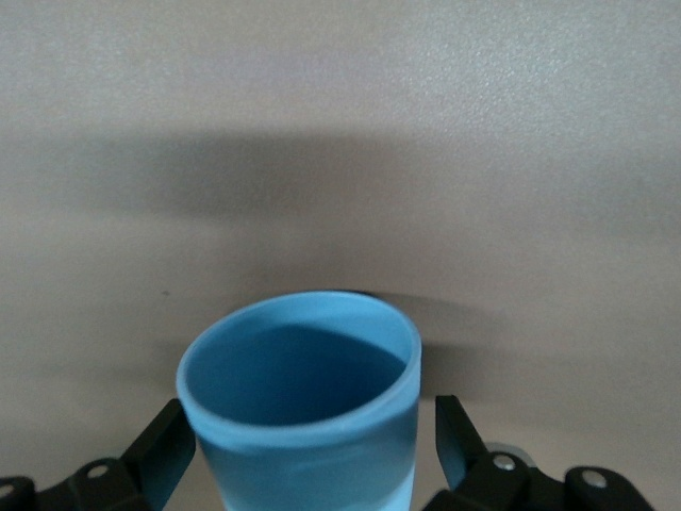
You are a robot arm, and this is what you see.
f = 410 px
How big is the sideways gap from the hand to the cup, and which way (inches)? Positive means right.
-0.2
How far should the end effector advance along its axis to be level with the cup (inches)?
0.5
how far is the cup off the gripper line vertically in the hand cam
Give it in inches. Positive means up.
-0.3
